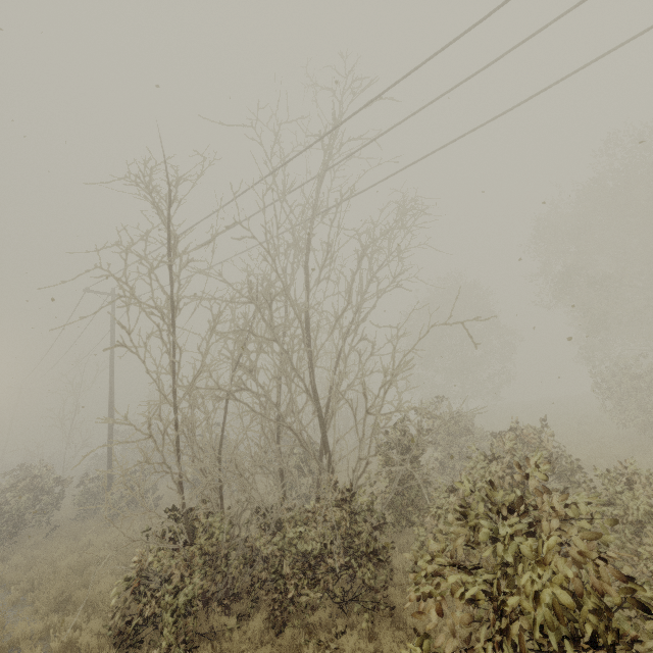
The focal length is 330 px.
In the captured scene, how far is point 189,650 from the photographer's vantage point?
567 centimetres

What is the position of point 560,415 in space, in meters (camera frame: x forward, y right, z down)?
(26.59, 19.07, 7.27)

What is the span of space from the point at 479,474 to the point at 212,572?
5971 mm

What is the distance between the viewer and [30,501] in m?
14.7

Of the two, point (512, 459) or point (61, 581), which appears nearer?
point (512, 459)

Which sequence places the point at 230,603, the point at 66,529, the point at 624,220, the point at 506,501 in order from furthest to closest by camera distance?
1. the point at 624,220
2. the point at 66,529
3. the point at 230,603
4. the point at 506,501

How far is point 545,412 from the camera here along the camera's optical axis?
29.2 m

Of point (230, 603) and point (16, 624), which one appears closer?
point (230, 603)

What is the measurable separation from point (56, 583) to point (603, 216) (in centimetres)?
3217

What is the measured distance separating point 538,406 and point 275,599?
34.7m

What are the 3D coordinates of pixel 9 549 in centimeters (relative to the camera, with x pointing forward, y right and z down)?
(1348, -1308, 920)

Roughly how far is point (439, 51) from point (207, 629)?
12.2m

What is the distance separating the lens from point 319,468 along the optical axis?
7.79 meters

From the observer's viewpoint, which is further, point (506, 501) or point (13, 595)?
point (13, 595)

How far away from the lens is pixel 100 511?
15.4 metres

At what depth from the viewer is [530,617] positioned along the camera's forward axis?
299 cm

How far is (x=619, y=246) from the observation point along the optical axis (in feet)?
77.3

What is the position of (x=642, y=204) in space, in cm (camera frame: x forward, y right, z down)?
(1948, 1885, -728)

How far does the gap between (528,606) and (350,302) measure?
672 centimetres

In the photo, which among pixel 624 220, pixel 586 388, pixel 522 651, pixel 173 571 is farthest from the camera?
pixel 586 388

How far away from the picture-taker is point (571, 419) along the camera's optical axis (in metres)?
22.9

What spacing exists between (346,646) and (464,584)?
3002 mm
